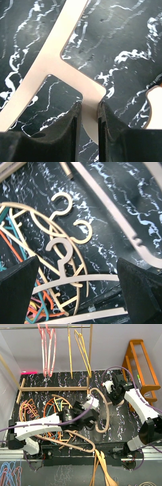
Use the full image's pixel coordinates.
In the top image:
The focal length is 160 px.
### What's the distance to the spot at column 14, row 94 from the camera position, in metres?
0.149 m

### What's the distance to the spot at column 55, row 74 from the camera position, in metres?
0.140 m

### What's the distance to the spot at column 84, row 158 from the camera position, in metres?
0.408 m

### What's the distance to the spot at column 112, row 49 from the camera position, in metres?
0.273 m

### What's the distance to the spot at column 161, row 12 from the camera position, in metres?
0.246 m

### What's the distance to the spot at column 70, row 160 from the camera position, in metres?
0.069 m

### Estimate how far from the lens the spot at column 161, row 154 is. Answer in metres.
0.028 m

